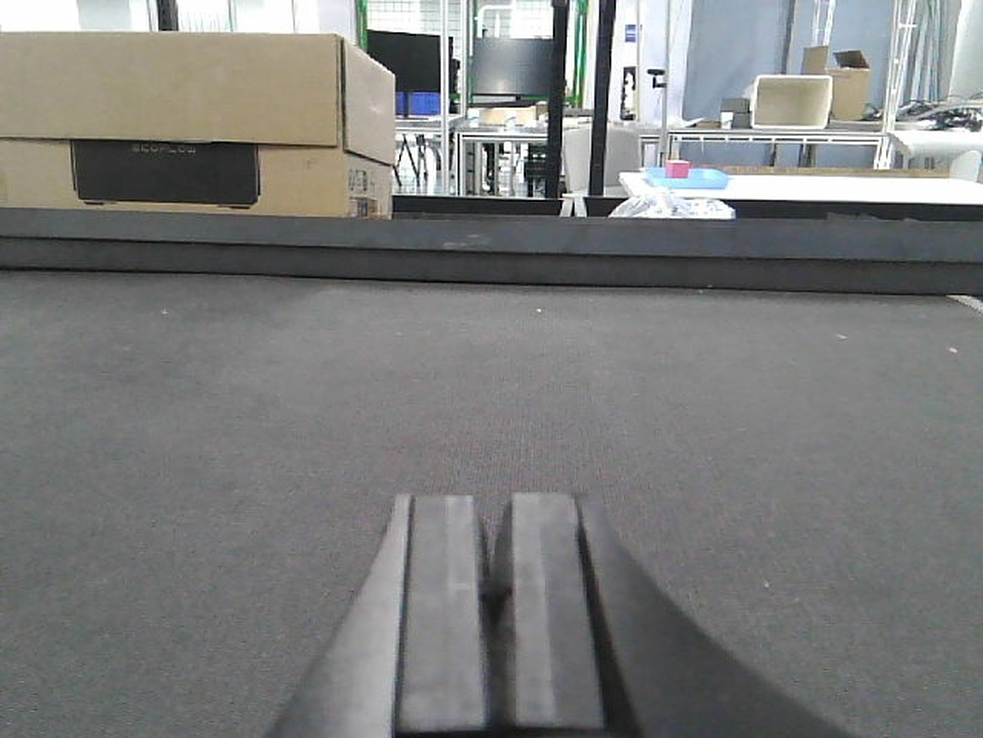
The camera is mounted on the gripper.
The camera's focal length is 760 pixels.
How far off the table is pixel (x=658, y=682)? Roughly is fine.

18 cm

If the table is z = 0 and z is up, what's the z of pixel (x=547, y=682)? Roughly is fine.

18 cm

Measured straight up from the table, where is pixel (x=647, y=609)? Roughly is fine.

18 cm

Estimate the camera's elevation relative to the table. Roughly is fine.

24 cm

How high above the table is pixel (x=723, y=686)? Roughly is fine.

18 cm

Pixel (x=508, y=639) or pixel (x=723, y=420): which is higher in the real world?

pixel (x=508, y=639)

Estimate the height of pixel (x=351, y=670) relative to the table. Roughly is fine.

18 cm

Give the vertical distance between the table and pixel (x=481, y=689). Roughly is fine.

18 cm

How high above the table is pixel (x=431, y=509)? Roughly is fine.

18 cm

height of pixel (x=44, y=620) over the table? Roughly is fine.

0 cm

